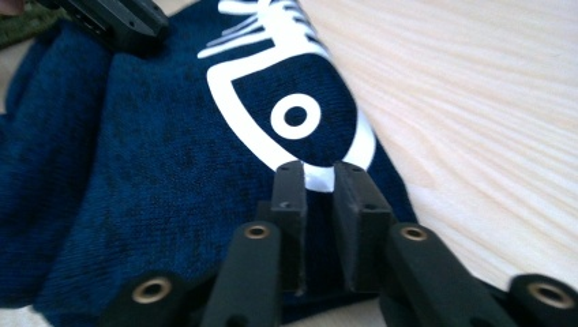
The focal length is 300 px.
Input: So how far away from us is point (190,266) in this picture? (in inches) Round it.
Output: 4 inches
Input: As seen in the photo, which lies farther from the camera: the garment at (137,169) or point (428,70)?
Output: Point (428,70)
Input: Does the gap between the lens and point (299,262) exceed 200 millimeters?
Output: No
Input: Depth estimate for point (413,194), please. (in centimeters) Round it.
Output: 15 centimeters
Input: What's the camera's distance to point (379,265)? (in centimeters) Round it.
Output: 7 centimeters
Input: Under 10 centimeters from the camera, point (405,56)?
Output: No
